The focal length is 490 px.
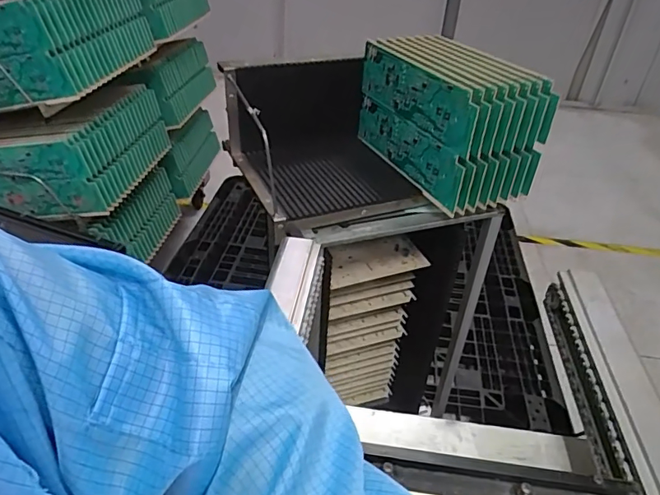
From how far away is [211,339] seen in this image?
237 millimetres

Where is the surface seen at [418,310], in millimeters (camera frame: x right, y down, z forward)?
(168, 120, 932)

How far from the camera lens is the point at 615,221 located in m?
1.66

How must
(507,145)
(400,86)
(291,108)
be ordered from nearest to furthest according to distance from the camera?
(507,145) → (400,86) → (291,108)

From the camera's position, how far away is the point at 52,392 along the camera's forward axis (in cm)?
20.0

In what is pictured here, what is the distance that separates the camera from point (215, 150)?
159.6cm

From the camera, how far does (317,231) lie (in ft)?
2.23

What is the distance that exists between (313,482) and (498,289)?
1192mm

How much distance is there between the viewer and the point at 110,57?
94.1cm

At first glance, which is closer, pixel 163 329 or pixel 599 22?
pixel 163 329

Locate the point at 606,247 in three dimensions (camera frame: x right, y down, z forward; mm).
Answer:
(903, 1, 1600)

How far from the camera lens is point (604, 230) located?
5.481 ft

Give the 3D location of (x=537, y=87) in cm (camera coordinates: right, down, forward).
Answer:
(25.1, -19.3, 59.1)

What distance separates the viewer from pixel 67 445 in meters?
0.20

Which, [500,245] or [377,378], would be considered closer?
[377,378]

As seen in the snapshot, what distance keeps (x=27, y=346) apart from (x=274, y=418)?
11.6 centimetres

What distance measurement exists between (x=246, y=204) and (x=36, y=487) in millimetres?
1530

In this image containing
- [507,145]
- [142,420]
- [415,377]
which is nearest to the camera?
[142,420]

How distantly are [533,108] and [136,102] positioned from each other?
899 millimetres

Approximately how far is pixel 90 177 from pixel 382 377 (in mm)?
720

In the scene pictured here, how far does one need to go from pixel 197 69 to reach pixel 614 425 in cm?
132.6

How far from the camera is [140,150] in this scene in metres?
1.16

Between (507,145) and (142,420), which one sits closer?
(142,420)
